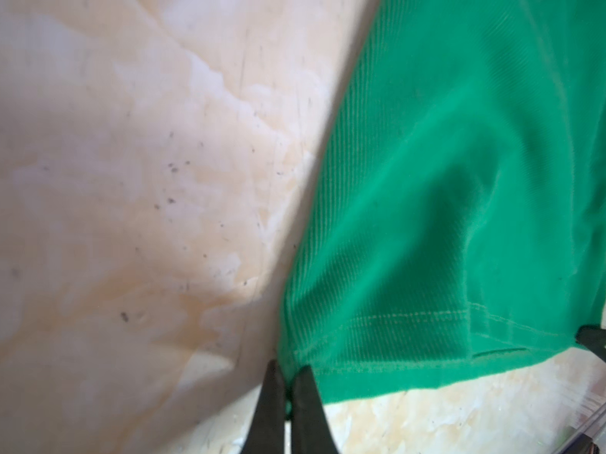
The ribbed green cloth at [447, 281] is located eight centimetres from the end effector's fingertips.
